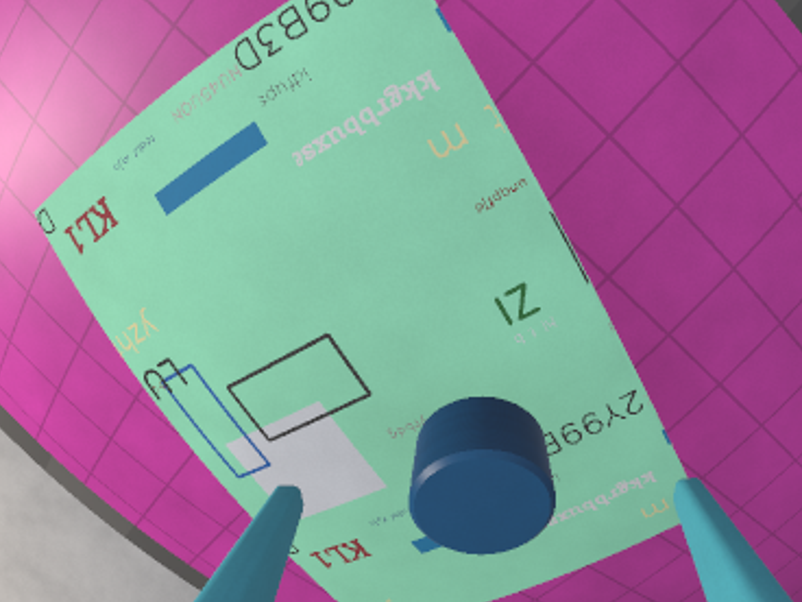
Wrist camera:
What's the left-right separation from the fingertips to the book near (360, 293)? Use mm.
Left: 31 millimeters
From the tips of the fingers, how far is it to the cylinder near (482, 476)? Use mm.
About 9 millimeters
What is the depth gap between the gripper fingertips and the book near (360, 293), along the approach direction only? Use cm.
About 3.5 centimeters
